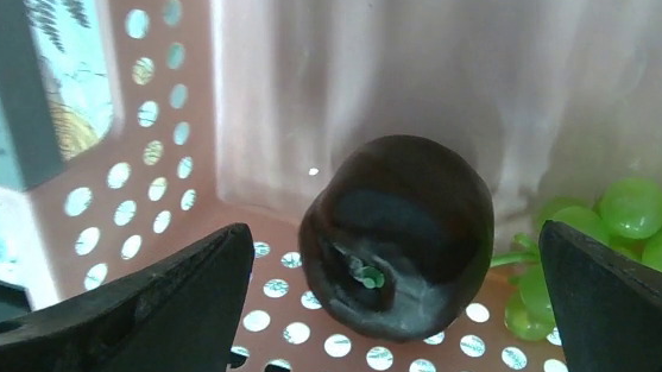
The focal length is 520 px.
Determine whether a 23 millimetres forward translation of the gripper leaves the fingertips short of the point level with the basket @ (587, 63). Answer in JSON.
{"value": true}
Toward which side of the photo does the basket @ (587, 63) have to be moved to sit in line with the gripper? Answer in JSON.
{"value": "left"}
